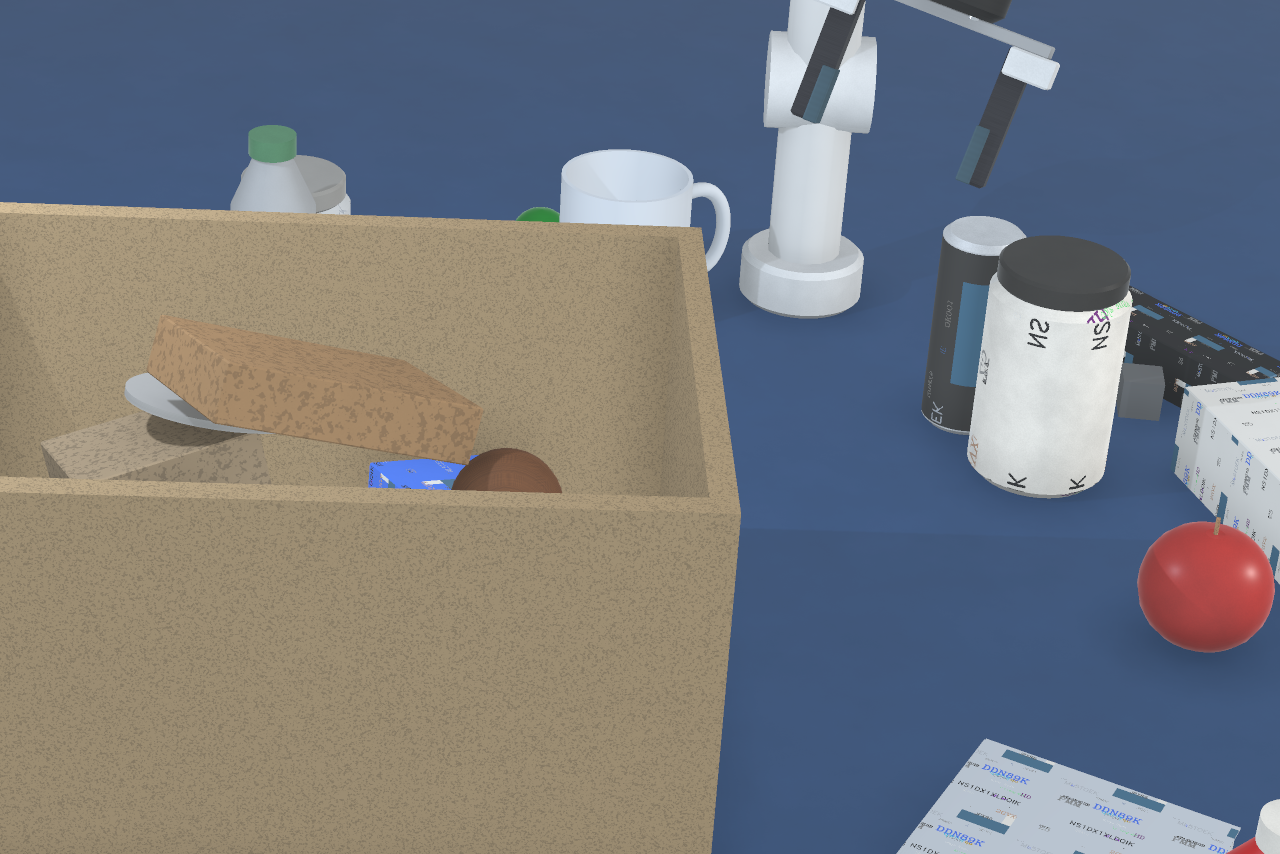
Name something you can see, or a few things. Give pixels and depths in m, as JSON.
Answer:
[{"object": "can", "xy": [961, 317], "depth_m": 1.646}, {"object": "block", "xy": [1140, 391], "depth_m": 1.710}]

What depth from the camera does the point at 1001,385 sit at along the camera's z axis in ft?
5.232

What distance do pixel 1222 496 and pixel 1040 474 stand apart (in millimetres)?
111

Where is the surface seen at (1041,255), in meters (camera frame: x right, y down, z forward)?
(0.243, -0.104, 1.591)

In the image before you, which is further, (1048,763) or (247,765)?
(1048,763)

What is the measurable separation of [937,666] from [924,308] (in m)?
0.451

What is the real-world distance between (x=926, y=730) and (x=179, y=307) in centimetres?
46.0

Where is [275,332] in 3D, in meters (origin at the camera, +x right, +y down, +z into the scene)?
(-0.198, -0.051, 1.422)

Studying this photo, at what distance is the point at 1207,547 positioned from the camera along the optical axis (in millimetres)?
1449

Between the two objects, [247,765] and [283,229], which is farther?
[283,229]

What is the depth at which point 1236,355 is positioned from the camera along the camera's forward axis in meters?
1.722

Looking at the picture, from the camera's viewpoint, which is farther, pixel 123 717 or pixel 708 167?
pixel 708 167

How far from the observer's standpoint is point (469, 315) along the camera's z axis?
1.422 meters

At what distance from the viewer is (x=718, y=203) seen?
1797mm

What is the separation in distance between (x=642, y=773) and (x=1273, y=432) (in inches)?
21.75

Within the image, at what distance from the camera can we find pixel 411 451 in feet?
4.185

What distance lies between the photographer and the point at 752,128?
83.37 inches

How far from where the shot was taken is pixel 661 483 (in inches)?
57.94
